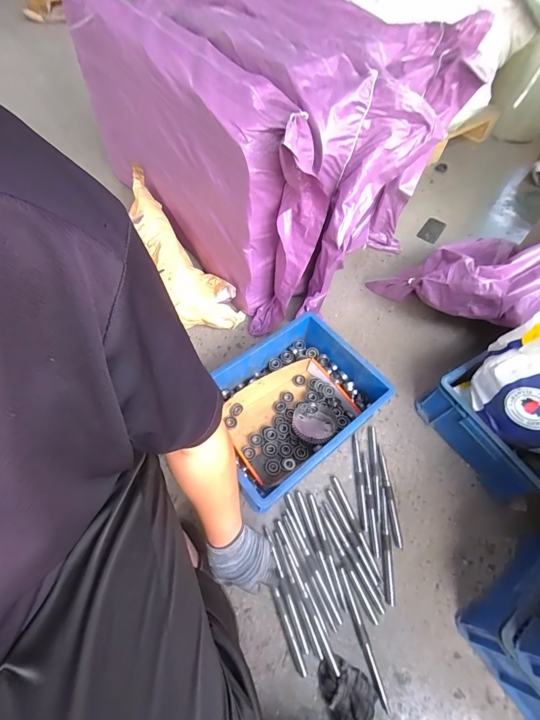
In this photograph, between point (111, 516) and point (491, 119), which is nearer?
point (111, 516)

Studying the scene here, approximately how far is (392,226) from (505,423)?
2.330ft

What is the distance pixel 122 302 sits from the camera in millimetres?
191

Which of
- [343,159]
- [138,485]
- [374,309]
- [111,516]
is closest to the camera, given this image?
[111,516]

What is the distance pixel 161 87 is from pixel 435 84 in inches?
25.23

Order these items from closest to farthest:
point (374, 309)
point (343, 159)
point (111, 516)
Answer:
point (111, 516) < point (343, 159) < point (374, 309)

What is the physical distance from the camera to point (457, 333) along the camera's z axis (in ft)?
3.30

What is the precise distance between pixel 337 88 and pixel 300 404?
68.5 centimetres

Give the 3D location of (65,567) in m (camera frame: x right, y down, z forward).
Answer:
(-0.172, 0.175, 0.273)

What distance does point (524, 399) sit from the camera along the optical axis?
63.3 cm

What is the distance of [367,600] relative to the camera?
2.097 ft

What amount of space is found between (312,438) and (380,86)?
2.378 feet

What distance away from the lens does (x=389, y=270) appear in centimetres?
112.7

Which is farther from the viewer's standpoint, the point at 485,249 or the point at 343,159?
the point at 485,249

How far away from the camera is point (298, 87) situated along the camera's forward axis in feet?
2.17

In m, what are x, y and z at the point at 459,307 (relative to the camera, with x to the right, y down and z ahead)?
(0.504, -0.139, 0.863)

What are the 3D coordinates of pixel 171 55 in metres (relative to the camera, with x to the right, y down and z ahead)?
(-0.213, -0.662, 0.704)

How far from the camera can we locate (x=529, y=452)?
69.9 cm

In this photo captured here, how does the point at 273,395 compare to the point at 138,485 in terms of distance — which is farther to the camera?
the point at 273,395

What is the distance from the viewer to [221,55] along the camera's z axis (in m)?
0.75

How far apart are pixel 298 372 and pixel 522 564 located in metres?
0.64

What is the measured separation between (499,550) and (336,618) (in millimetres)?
389

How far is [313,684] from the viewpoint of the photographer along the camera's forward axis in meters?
0.58
